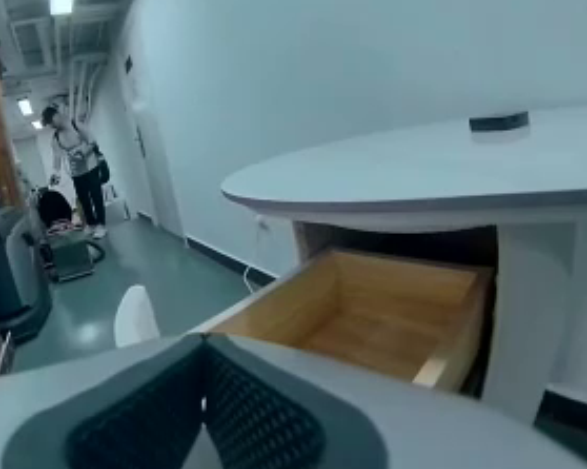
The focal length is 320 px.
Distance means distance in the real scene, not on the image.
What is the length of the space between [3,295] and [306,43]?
1.809m

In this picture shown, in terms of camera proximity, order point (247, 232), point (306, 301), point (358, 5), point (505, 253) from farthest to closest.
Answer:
point (247, 232) > point (358, 5) > point (306, 301) > point (505, 253)

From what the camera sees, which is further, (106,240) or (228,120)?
(106,240)

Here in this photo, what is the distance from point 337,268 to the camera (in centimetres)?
47.0

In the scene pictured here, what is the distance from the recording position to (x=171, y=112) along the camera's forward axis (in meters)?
2.012

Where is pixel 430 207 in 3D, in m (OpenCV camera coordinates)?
(0.089, -0.016, 0.207)

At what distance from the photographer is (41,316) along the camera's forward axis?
142.8 centimetres

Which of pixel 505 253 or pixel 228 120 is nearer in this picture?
pixel 505 253

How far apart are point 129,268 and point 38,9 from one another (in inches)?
101.91

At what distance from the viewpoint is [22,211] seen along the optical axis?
1.487 m

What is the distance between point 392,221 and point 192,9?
5.754ft

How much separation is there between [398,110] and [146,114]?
7.641ft

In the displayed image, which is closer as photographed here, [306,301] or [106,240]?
[306,301]

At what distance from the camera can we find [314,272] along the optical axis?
442 mm

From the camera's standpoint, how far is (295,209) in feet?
0.883

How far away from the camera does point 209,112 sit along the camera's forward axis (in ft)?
5.345

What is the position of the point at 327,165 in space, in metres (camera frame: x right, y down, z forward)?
(0.045, -0.089, 0.415)

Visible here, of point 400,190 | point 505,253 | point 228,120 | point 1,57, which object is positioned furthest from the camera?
point 1,57

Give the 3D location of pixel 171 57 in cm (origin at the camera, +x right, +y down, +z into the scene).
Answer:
(-75.9, -114.8, 175.5)

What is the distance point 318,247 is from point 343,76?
2.268ft

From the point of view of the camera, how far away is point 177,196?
2414 millimetres

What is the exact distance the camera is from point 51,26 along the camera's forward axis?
6.702 ft

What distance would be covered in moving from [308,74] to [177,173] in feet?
5.075
